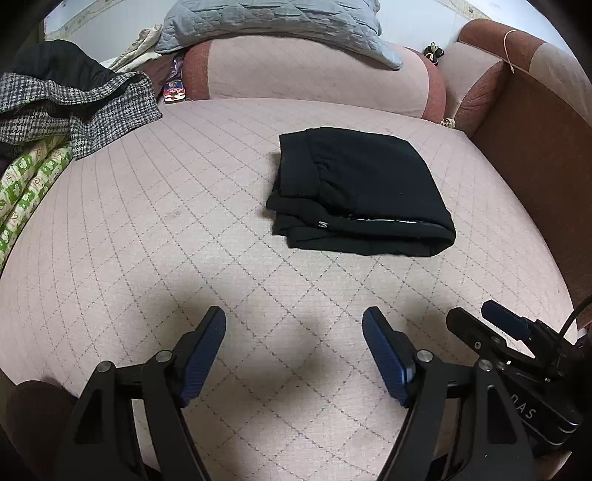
Input: Taking the surface at (158, 338) as the closer one, how much farther is the bolster seen at (315, 77) in cm? Just the number.
Output: 30.7
Input: the surface at (157, 160) vs the pink quilted cushion seen at (184, 221), which is further away
Output: surface at (157, 160)
Input: Along the viewing direction, how far away is the black pants seen at (365, 188) in cm? Just the number.
Output: 21.0
Input: Can you tell how far the surface at (427, 234) is from the camera in cm? Just the number.
Output: 19.4
Input: How far away does the surface at (322, 368) sit from the point where this was shot in cm? Just the number.
Output: 15.4
Input: So how far away from us is the surface at (287, 311) in this picture in cm? Just the number.
Output: 18.0
